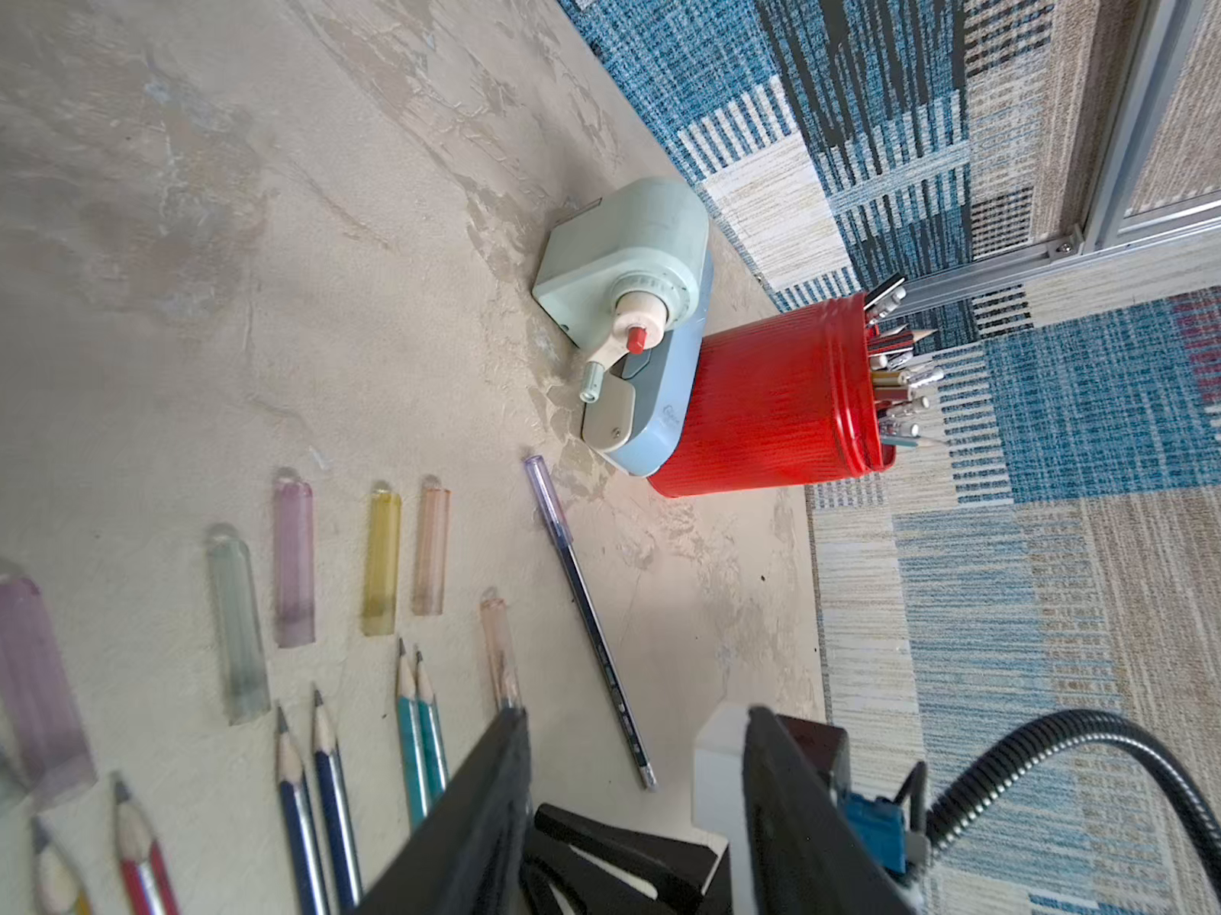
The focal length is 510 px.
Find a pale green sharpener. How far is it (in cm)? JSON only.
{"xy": [627, 245], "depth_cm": 24.8}
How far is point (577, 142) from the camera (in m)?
0.352
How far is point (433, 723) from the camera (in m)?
0.193
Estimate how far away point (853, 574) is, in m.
0.732
